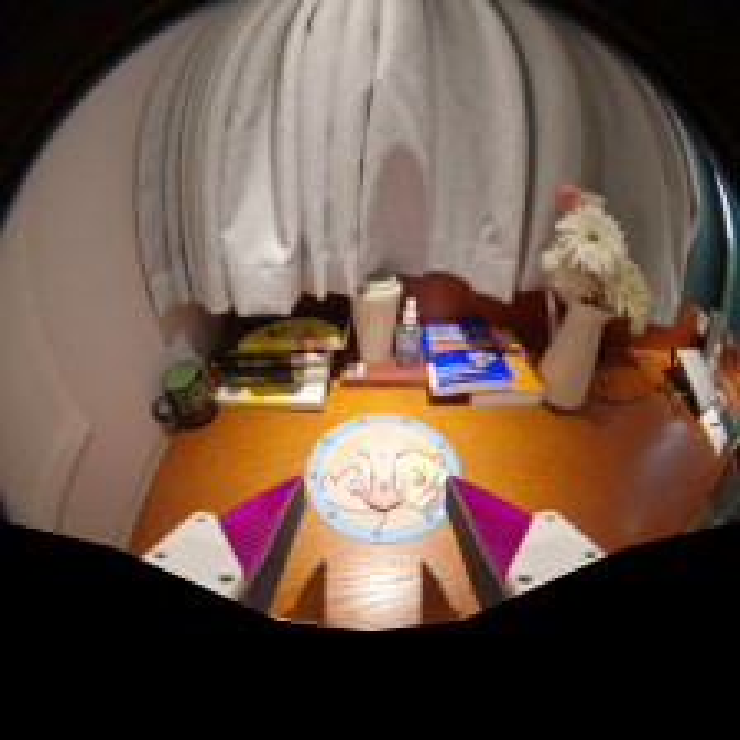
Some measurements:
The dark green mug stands 10 centimeters high.
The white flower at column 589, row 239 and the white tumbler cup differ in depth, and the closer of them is the white flower.
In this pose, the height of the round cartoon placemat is 4 centimeters.
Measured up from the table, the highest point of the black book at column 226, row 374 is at 5 centimeters.
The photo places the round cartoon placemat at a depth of 35 centimeters.
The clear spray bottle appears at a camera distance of 49 centimeters.
